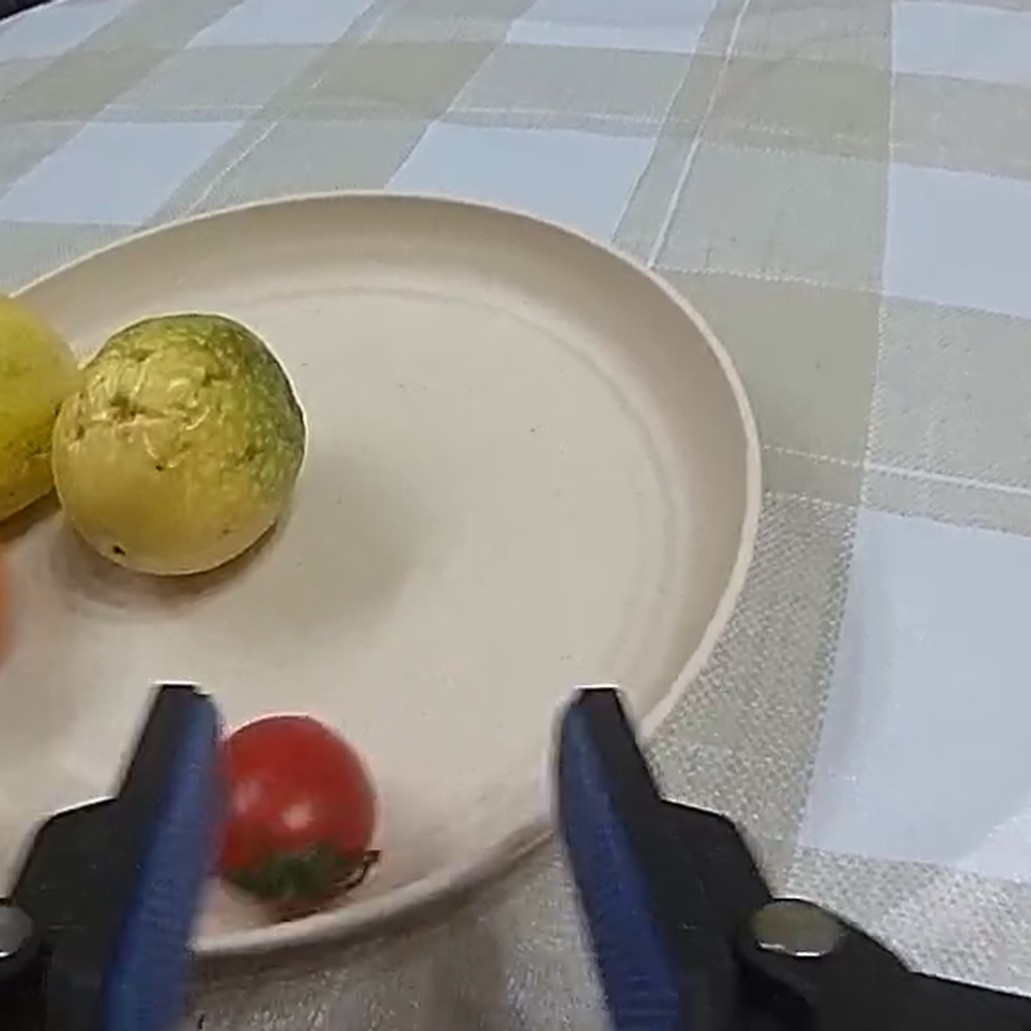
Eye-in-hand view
### How wide is the smooth yellow-green fruit at 179,434 from the gripper's point of view?
1) 2.4 cm
2) 4.6 cm
2

### From where this photo was taken, how far away is the smooth yellow-green fruit at 179,434?
1) 18.5 cm
2) 11.6 cm
1

